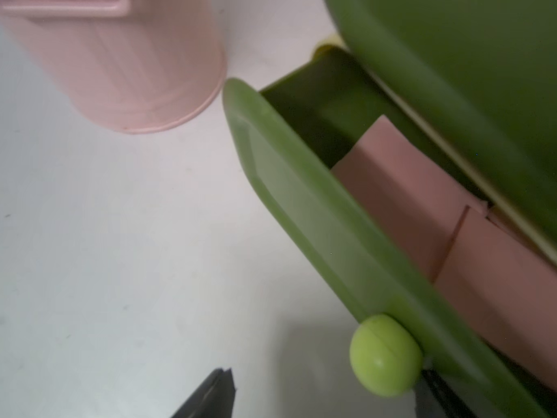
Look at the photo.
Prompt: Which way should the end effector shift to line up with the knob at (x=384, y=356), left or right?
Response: Right

